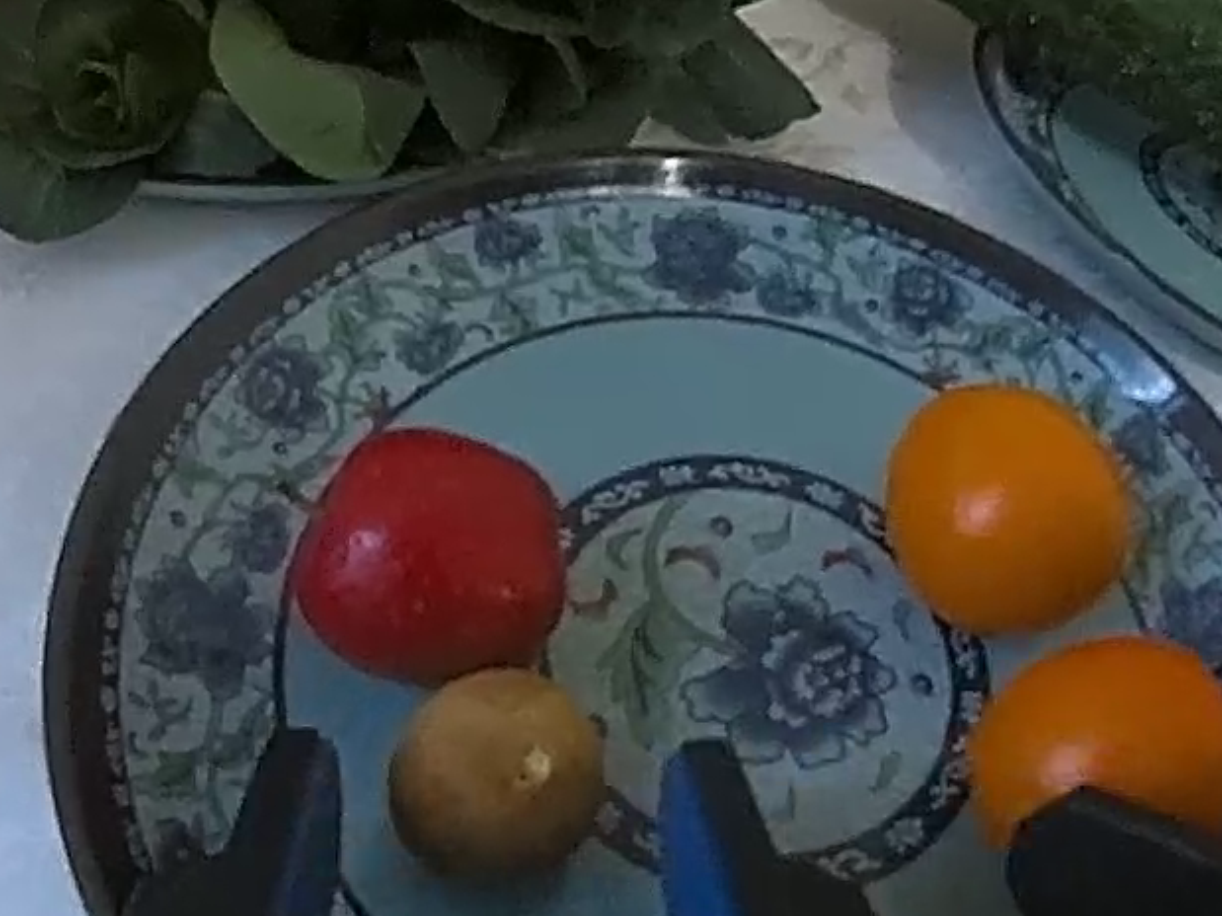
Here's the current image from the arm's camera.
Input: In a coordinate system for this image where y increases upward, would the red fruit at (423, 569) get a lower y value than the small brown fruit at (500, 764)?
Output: no
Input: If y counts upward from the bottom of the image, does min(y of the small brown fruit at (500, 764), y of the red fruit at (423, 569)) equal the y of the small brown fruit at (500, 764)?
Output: yes
